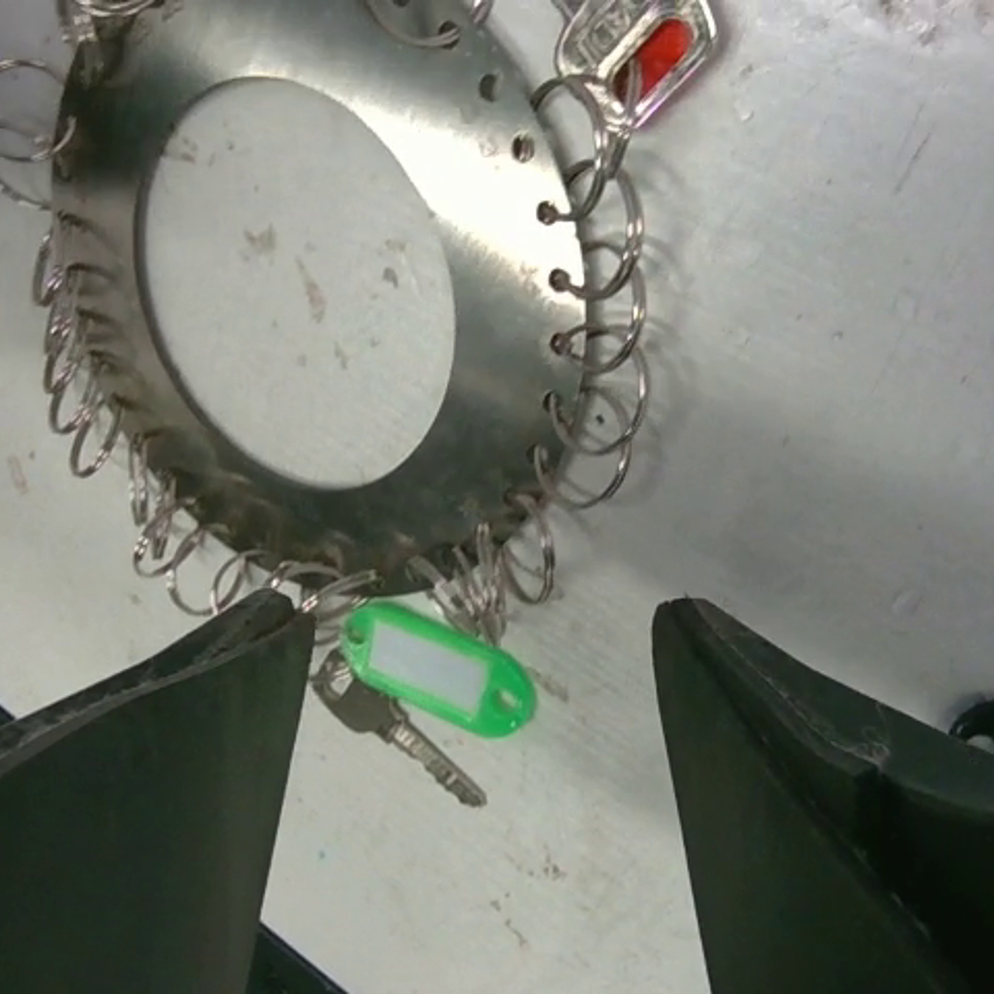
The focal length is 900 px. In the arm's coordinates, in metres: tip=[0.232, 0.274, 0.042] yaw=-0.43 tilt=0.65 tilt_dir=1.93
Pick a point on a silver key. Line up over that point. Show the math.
Silver key: at (363, 709)
Where the gripper would land: (568, 518)
Error right in the picture ≈ -0.053 m
Error up in the picture ≈ -0.066 m
Picture right, in the arm's axes = (cos(yaw), sin(yaw)) = (cos(-0.43), sin(-0.43)) = (0.909, -0.417)
Picture up, in the arm's axes = (-sin(yaw), cos(yaw)) = (0.417, 0.909)
Move = error right * picture right + error up * picture up = -0.053 * (0.909, -0.417) + (-0.066) * (0.417, 0.909) = (-0.076, -0.038) m
Target = tip + move = (0.232, 0.274) + (-0.076, -0.038) = (0.156, 0.236) m
Length of the move = sqrt((-0.076)^2 + (-0.038)^2) = 0.085 m
Lined up before moving (within 0.02 m)? 0.085 >= 0.02, so no
